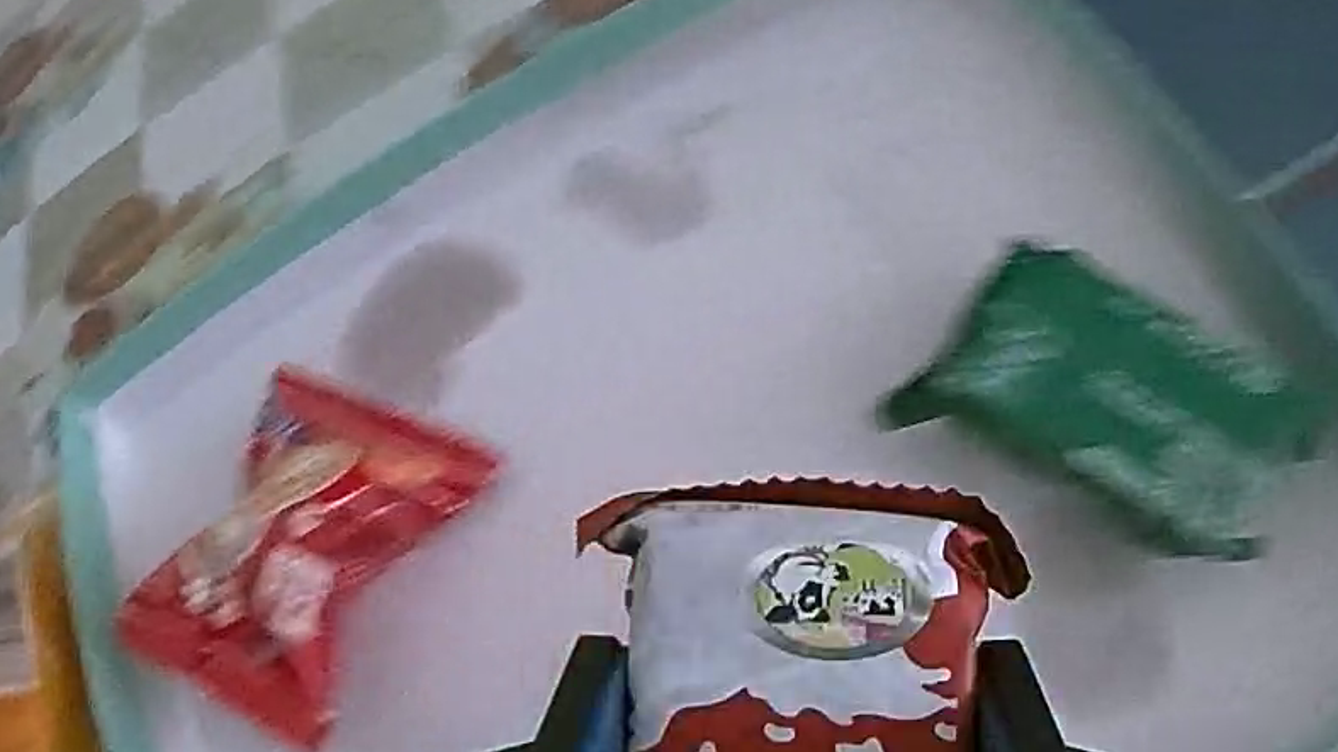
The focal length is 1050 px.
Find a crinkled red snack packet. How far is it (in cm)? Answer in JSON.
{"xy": [311, 554], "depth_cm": 20.9}
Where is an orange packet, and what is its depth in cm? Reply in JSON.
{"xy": [14, 707], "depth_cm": 21.3}
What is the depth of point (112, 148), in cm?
33.4
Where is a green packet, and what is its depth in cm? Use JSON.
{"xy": [1109, 426], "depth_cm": 19.3}
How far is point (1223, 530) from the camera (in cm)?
18.1
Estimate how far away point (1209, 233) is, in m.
0.22
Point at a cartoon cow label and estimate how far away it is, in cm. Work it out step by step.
Pixel: (839, 598)
Edge pixels: (751, 599), (931, 599)
Span in pixels = 931 - 751 = 180 px
Real span ~ 1.9 cm
Distance = focal length * real span / span in pixels = 1050 * 1.9 / 180 = 11.1 cm
